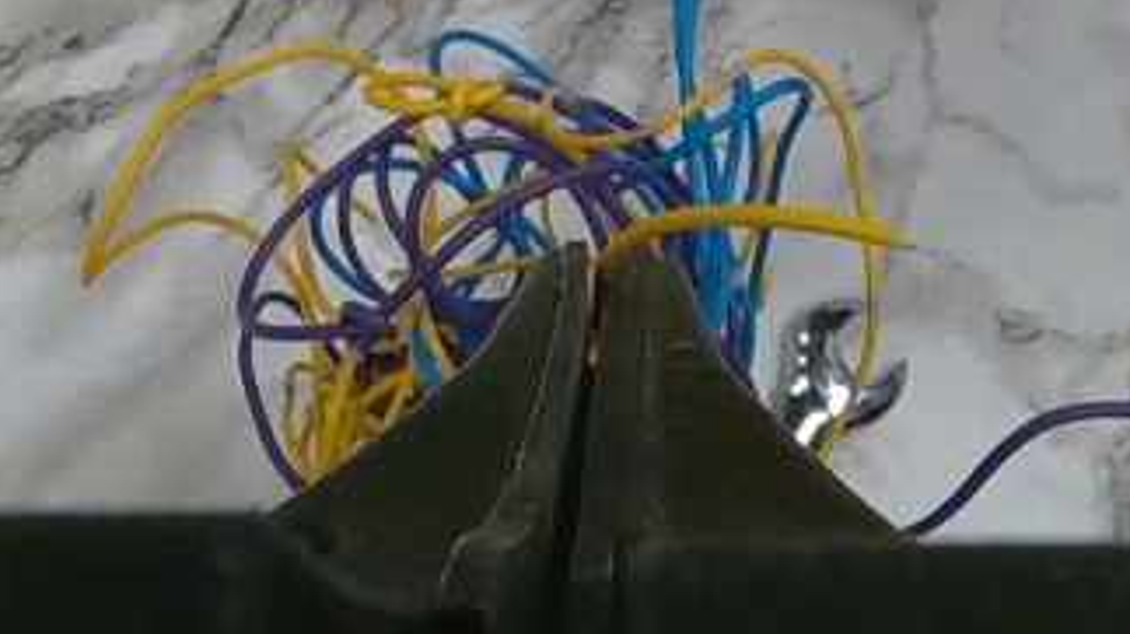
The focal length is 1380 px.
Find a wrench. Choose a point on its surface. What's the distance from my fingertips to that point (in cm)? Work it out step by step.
Where the fingertips would meet: pixel (615, 295), depth ≈ 14.9 cm
Wrench: pixel (816, 394), depth ≈ 31.0 cm
Ahead = object depth − fingertip depth = 31.0 − 14.9 = 16.1 cm
Right of the fingertips ≈ 3.9 cm
Down from the fingertips ≈ 4.3 cm
Total distance = √(ahead² + right² + down²) = √(16.1² + 3.9² + 4.3²) = 17.1 cm
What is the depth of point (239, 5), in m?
0.299
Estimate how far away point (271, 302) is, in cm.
27.1
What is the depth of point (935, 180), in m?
0.350
